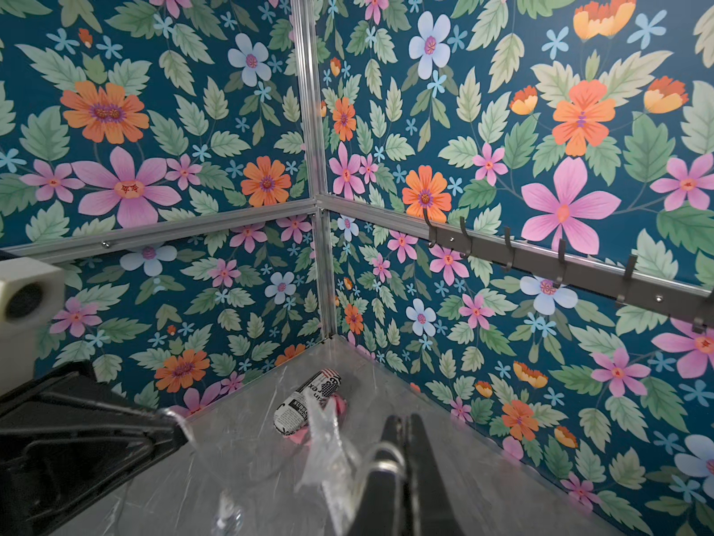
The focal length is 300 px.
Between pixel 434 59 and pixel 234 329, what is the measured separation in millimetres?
718

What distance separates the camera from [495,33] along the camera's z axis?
39.9cm

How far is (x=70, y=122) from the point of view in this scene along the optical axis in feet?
1.742

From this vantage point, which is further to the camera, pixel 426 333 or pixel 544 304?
pixel 426 333

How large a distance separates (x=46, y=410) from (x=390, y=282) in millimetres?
599

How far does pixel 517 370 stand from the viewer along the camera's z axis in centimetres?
52.5

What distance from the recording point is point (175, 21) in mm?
572

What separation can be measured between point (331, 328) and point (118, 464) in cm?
80.4

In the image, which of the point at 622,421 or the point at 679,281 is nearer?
the point at 679,281

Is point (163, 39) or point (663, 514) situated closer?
point (663, 514)

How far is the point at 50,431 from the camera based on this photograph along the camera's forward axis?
0.578 ft

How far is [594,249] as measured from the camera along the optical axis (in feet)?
1.222

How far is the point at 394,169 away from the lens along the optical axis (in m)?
0.620

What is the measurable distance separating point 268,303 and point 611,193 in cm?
77.5

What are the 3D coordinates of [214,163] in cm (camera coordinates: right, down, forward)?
(-29.5, -20.7, 67.5)

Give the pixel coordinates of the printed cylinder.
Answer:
(308, 401)

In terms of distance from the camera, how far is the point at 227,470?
2.010ft

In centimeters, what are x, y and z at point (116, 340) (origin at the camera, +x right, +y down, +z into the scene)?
(-46.5, 13.1, 65.9)
